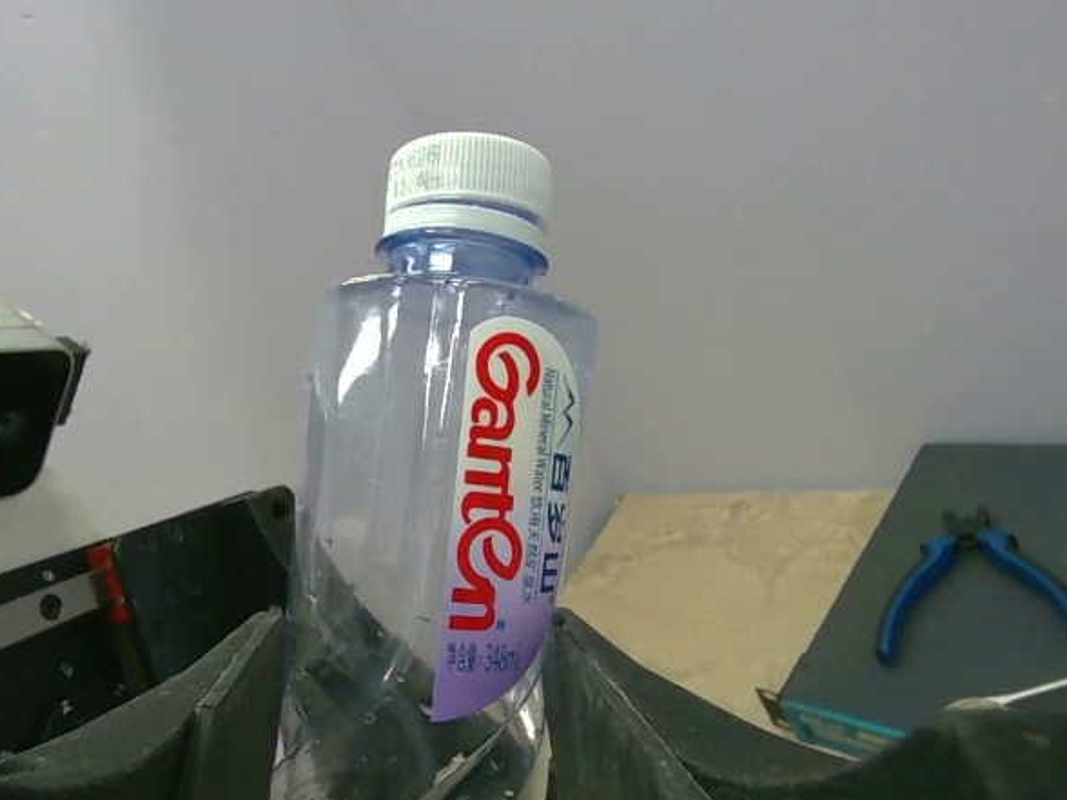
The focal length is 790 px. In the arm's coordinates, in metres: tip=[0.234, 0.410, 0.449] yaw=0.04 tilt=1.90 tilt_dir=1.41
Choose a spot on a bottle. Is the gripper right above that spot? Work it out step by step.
Bottle: pixel (452, 367)
Going straight down, the gripper lands at: (413, 638)
Error right in the image ≈ 0.033 m
Error up in the image ≈ -0.005 m, after correcting for the viewing angle (in raw pixels, the point is above the landing spot)
Image right, in the arm's axes = (cos(yaw), sin(yaw)) = (cos(0.04), sin(0.04)) = (0.999, 0.040)
Image up, in the arm's axes = (-sin(yaw), cos(yaw)) = (-0.040, 0.999)
Move = error right × image right + error up × image up = 0.033 × (0.999, 0.040) + (-0.005) × (-0.040, 0.999) = (0.033, -0.004) m
New position = tip + move = (0.234, 0.410) + (0.033, -0.004) = (0.267, 0.406) m
Distance to move = √(0.033² + (-0.004)²) = 0.033 m
Lined up (within 0.02 m)? 0.033 ≥ 0.02, so no
